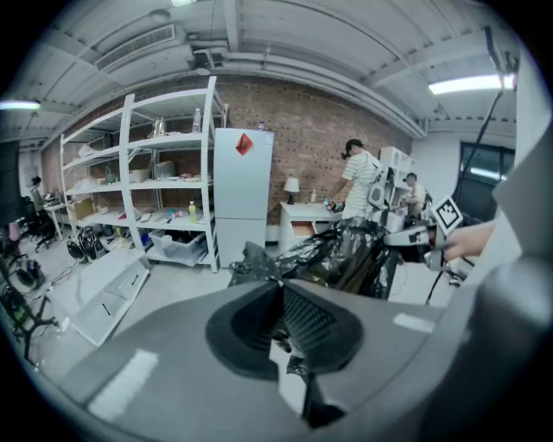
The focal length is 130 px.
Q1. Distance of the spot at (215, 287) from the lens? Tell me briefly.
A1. 1.21 meters.

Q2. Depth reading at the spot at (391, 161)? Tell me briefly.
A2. Close to 1.78 meters.

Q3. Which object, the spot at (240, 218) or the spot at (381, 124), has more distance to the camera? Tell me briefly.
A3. That would be the spot at (381, 124).

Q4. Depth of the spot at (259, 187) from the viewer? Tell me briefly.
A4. Depth: 1.22 meters.

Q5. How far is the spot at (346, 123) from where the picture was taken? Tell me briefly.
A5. 1.73 meters or so.

